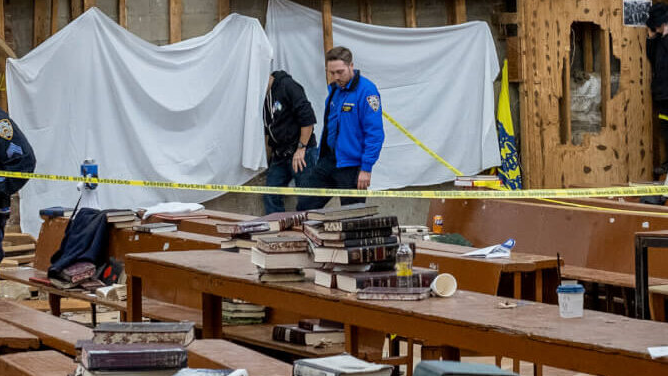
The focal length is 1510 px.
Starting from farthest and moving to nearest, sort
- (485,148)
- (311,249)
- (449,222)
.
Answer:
1. (485,148)
2. (449,222)
3. (311,249)

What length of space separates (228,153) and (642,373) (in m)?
10.9

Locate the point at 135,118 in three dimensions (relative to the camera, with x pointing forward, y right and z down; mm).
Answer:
(15028, -1970, -690)

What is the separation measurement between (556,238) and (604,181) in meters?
6.85

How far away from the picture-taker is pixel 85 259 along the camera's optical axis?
1057 cm

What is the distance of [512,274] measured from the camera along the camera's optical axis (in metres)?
8.08

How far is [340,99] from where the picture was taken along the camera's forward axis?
42.1ft

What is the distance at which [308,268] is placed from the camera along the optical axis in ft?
23.4

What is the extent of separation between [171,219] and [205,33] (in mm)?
5274

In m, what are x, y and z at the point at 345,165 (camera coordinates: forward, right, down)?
(13.08, 0.10, -0.20)

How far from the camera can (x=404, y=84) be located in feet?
53.6

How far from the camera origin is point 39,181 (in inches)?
582

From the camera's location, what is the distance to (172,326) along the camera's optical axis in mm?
5185

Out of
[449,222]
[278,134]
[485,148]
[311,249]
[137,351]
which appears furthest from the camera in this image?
[485,148]

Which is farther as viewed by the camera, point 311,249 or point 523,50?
point 523,50

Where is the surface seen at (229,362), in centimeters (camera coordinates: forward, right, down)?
(543, -38, 63)

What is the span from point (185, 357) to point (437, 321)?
56.6 inches

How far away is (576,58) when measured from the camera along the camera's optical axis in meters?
17.4

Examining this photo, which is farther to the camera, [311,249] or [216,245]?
[216,245]

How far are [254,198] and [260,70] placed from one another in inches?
56.1

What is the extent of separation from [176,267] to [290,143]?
6351 millimetres

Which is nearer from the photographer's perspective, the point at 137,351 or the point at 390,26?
the point at 137,351

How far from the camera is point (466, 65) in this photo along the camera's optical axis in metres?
16.6
